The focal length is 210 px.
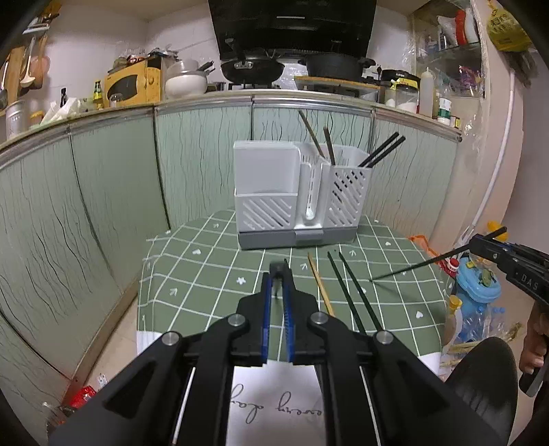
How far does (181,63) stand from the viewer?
63.0 centimetres

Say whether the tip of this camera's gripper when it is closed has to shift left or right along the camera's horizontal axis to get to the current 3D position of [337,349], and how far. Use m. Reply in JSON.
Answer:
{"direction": "right", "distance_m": 0.020}

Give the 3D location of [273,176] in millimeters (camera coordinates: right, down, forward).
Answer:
(-2, -85, 342)

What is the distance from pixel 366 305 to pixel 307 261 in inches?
5.17

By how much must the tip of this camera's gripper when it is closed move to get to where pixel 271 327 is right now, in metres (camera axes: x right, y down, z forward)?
(-0.004, 0.094, 0.125)

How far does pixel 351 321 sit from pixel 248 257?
20.6 centimetres

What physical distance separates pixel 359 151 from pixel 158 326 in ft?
1.48

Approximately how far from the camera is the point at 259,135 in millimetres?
743

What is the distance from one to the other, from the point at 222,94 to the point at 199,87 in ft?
0.46

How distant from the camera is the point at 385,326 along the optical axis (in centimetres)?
24.9

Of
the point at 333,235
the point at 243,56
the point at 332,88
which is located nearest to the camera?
the point at 333,235

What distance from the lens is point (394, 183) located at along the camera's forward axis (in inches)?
29.34

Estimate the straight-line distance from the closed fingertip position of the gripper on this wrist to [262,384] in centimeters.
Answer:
14.7

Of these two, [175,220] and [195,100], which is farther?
[175,220]

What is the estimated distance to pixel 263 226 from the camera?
14.68 inches

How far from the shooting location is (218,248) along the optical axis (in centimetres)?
39.1

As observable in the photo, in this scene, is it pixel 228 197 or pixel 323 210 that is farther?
pixel 228 197

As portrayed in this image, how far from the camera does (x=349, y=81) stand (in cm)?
71.9

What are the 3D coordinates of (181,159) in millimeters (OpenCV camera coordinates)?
(-406, -301, 824)

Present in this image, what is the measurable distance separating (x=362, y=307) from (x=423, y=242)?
0.71 meters

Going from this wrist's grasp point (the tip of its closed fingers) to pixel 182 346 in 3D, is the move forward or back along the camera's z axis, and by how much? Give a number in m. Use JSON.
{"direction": "back", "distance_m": 0.072}

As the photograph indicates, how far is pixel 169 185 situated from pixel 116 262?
17.28 inches

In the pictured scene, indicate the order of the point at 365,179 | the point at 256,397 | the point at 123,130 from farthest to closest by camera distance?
the point at 123,130
the point at 365,179
the point at 256,397

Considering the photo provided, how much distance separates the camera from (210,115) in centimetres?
71.5

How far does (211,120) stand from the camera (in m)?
0.73

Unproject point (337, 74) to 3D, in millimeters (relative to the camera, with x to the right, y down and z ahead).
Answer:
(288, -702, 745)

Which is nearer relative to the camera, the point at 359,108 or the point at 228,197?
the point at 359,108
